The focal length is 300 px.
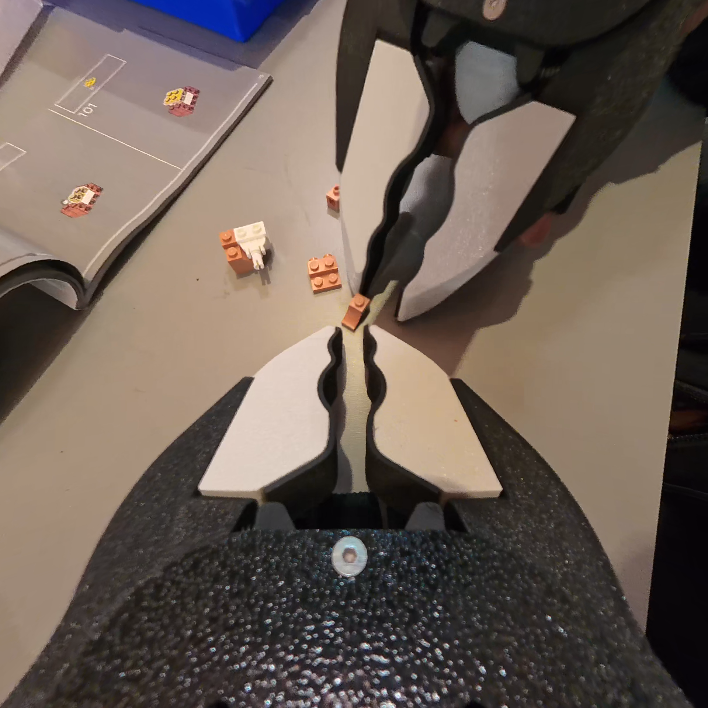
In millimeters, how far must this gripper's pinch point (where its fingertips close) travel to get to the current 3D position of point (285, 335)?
38

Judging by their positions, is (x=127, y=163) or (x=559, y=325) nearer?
(x=559, y=325)

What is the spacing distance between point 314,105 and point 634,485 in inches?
10.93

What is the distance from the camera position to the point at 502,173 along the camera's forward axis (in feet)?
0.321

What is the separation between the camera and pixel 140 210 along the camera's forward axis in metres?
0.174

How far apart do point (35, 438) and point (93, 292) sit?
0.257 feet

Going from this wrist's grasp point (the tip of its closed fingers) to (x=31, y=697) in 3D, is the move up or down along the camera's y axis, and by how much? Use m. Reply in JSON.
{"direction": "down", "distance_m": 0.056}

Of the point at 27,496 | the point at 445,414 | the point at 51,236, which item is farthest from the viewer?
the point at 51,236

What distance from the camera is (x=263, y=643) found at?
1.58 inches

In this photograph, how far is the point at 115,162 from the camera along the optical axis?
0.614 ft

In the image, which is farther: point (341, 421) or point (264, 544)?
point (341, 421)

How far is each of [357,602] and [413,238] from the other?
0.542 ft

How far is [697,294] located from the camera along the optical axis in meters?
0.159

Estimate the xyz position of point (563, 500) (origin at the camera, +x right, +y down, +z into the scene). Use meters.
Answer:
(0.043, 0.030, 0.061)

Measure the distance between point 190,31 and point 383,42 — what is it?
22.9 centimetres

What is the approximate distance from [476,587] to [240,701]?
3.4 centimetres

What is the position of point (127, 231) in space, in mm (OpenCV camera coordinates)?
(-128, -69, 168)

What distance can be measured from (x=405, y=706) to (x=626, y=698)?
27 millimetres

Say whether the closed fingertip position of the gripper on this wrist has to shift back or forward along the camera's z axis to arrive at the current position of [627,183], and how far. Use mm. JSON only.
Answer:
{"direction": "forward", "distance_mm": 30}

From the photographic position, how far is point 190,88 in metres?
0.204

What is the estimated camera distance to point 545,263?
0.162 meters

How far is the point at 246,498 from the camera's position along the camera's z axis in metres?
0.062

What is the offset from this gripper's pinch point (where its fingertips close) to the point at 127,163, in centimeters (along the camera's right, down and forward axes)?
(-14.2, -10.9, 4.4)

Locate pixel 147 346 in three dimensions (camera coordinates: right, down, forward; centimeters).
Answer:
(-10.9, -0.4, 15.7)

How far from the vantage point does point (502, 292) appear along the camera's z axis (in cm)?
15.8

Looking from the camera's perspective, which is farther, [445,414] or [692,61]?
[692,61]

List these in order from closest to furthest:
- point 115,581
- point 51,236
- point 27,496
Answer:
point 115,581 → point 27,496 → point 51,236
